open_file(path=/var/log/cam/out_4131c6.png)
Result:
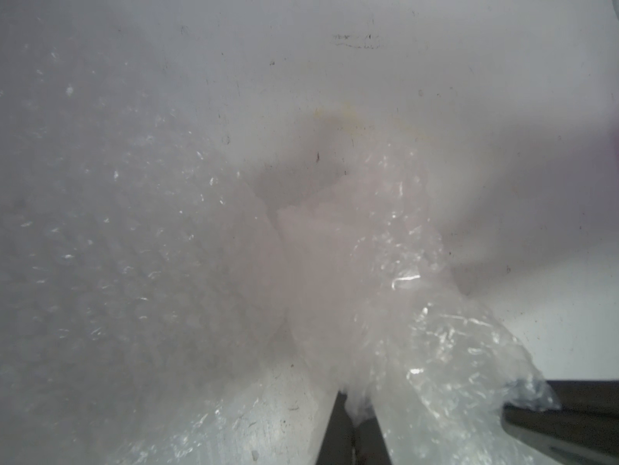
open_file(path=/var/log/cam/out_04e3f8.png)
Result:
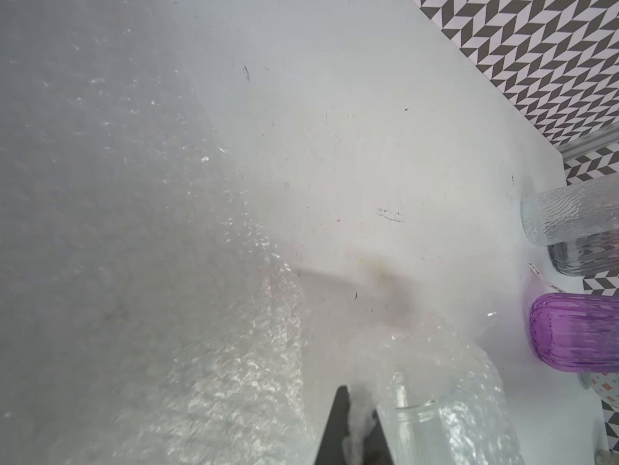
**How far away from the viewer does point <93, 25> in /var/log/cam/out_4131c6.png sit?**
14.2 centimeters

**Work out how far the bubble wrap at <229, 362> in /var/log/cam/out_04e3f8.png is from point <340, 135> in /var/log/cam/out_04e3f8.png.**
19.0 centimeters

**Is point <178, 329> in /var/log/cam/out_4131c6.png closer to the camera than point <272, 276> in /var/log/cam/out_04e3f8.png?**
Yes

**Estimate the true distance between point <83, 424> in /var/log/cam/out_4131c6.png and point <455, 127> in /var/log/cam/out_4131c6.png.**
27.5 centimeters

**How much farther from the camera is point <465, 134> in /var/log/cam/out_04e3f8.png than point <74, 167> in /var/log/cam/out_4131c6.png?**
22.9 centimeters

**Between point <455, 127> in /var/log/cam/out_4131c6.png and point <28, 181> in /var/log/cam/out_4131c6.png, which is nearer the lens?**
Point <28, 181> in /var/log/cam/out_4131c6.png

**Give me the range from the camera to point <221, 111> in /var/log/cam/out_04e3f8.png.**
17.4 centimeters

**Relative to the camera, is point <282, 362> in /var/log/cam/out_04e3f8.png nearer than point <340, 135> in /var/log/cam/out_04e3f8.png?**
Yes

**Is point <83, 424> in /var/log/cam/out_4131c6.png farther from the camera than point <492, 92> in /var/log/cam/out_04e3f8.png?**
No

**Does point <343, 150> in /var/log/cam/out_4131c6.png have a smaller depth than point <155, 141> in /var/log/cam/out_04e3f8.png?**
No

